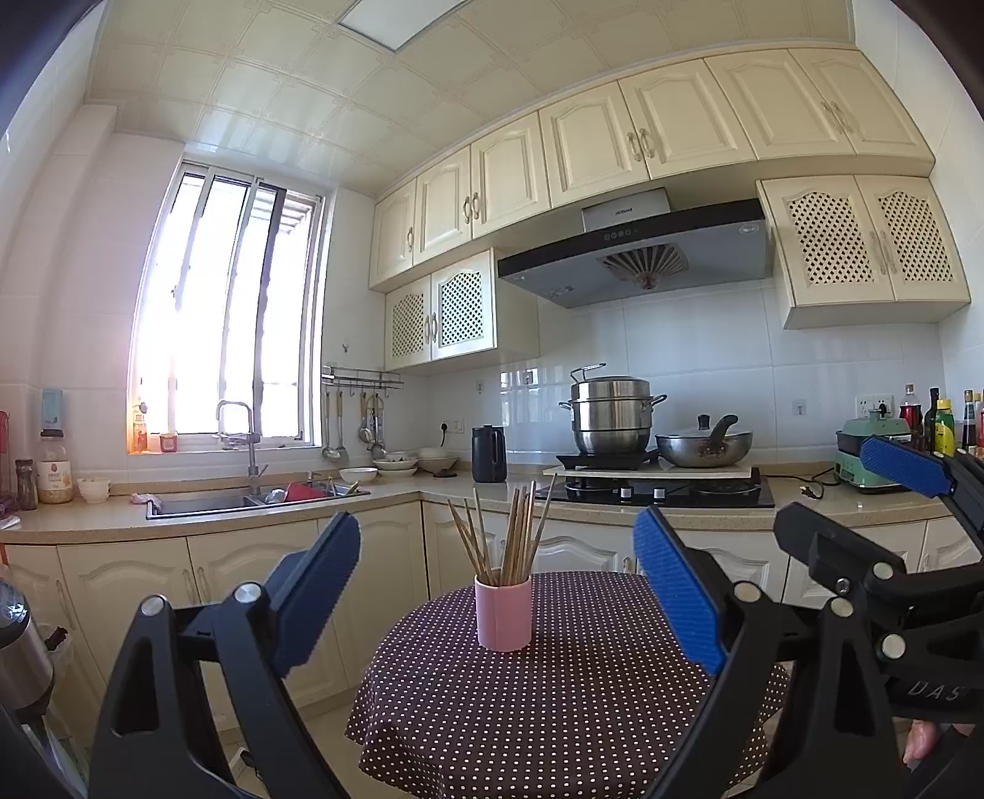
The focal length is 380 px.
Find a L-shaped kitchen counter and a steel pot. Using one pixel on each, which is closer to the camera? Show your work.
L-shaped kitchen counter: at (431, 489), depth ~ 141.2 cm
Steel pot: at (612, 415), depth ~ 113.2 cm
Compare the depths: 113.2 < 141.2
Closer to the camera: steel pot
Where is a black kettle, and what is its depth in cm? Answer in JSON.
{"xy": [489, 453], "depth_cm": 150.2}
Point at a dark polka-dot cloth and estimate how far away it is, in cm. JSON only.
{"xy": [554, 707], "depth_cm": 32.5}
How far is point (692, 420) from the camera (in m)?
1.31
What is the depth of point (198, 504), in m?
1.02
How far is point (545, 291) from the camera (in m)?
1.41
